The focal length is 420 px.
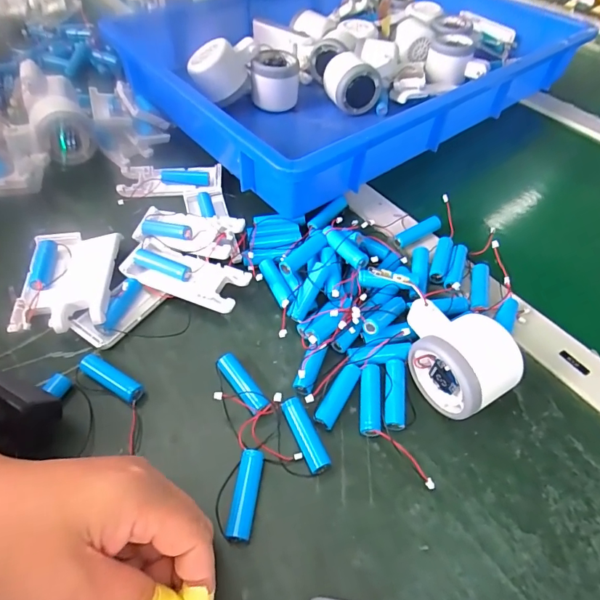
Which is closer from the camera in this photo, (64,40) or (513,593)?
(513,593)

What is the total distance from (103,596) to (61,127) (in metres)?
0.434

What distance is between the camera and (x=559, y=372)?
33.0 cm

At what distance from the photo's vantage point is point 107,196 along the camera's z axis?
44.4cm

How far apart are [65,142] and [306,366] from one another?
366mm

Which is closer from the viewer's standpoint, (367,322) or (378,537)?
(378,537)

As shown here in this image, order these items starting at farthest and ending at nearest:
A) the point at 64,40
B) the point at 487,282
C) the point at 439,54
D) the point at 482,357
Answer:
the point at 64,40
the point at 439,54
the point at 487,282
the point at 482,357

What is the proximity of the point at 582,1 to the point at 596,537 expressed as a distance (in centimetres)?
98.4

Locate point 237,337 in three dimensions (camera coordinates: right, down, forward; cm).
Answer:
(-5.0, 3.0, 34.2)

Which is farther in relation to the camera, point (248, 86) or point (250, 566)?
point (248, 86)

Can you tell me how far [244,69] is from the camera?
484 millimetres

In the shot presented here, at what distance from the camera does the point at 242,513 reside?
25.5 cm

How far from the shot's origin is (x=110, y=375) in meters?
0.309

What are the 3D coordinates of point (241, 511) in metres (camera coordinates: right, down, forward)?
(-0.035, 0.125, 0.256)

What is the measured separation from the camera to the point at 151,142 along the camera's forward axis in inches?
18.54

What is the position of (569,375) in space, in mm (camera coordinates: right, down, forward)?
(208, 58, 328)

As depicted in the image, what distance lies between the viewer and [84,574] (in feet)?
0.592

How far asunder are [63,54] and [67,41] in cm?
2.0

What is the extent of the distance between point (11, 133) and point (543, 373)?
548 millimetres

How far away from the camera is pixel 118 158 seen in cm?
46.2

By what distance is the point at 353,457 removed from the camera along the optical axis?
289 millimetres

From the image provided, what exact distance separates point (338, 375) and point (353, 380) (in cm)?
1.2

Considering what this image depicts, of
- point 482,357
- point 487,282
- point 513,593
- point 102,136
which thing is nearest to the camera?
point 513,593
